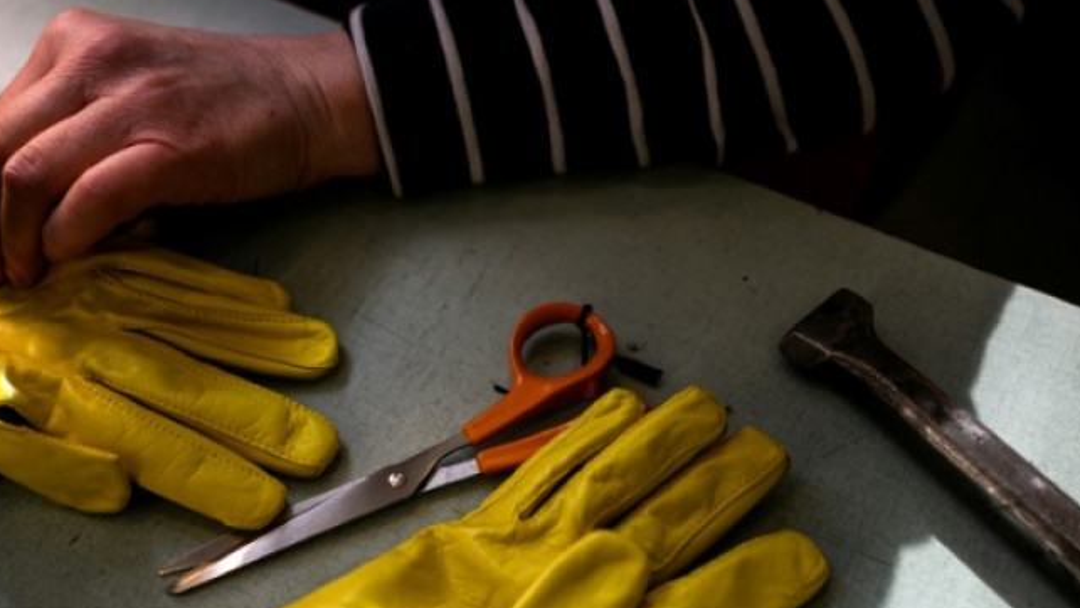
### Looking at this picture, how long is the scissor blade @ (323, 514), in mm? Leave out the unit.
124

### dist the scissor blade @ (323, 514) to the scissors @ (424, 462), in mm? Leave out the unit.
43

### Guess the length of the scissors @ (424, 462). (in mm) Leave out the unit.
192

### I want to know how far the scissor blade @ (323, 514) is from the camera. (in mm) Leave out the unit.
529

